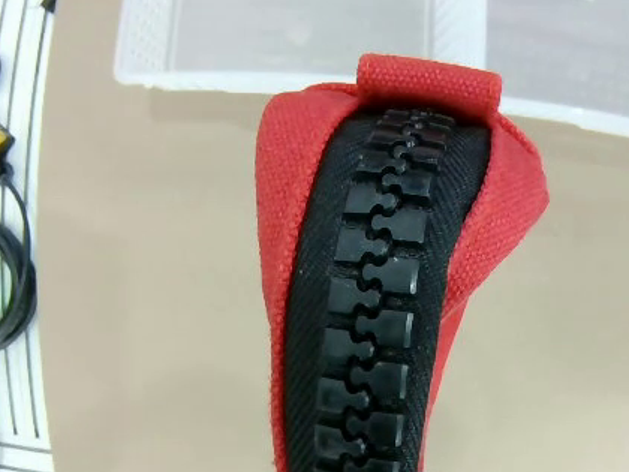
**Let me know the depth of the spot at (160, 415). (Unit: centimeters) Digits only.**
39.0

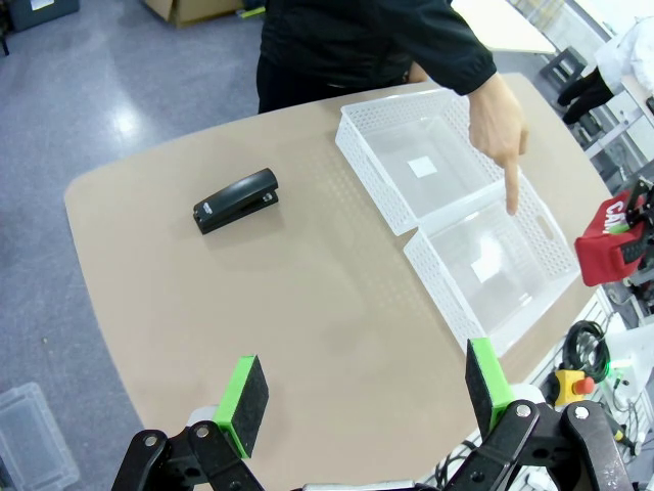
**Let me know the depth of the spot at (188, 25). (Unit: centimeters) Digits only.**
188.1

